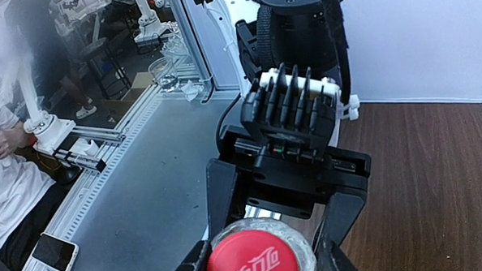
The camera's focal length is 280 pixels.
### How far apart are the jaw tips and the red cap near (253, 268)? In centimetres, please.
2.0 cm

